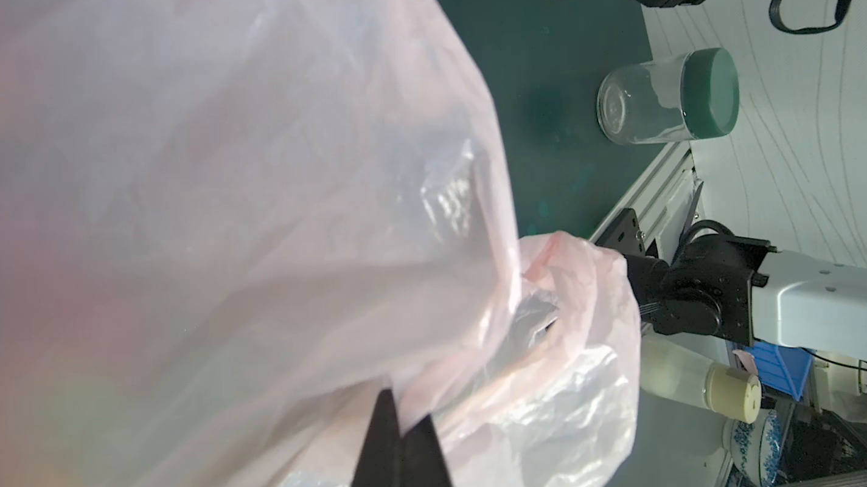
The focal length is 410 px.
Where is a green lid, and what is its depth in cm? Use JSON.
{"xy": [710, 91], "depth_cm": 37.9}
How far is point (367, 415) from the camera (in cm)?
10.0
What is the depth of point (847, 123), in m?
0.48
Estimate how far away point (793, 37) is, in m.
0.48
